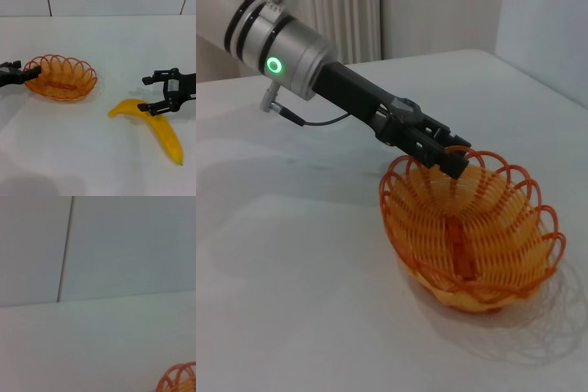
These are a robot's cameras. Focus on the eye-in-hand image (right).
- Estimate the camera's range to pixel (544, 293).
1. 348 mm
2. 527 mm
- 1
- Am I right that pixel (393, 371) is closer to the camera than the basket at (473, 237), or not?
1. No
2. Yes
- 2
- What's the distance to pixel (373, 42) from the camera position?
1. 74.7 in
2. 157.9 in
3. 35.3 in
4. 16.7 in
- 1
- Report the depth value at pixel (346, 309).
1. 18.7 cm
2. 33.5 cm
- 2
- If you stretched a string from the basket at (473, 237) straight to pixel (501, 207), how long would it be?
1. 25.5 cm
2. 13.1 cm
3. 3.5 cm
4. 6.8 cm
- 3
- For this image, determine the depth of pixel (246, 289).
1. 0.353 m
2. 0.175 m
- 1
